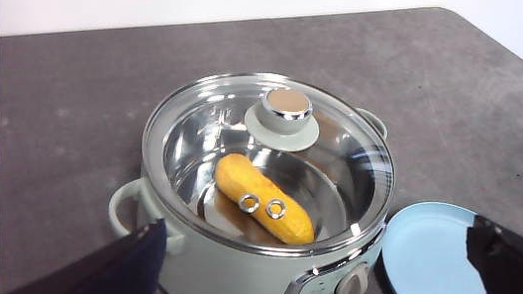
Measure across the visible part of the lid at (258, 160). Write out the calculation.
True size ≈ 23.9 cm
Opposite edges: (145, 129), (389, 198)
Size in the image = sqrt((389 - 145)^2 + (198 - 129)^2) = 254 px
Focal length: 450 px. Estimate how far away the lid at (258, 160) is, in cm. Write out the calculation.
Depth = focal length * true size / size in the image = 450 * 23.9 / 254 = 42.3 cm
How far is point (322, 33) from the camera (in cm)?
92.9
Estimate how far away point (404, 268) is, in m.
0.53
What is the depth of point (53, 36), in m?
0.72
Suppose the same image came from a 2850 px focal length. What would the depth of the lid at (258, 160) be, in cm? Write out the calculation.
Depth = focal length * true size / size in the image = 2850 * 23.9 / 254 = 268.2 cm
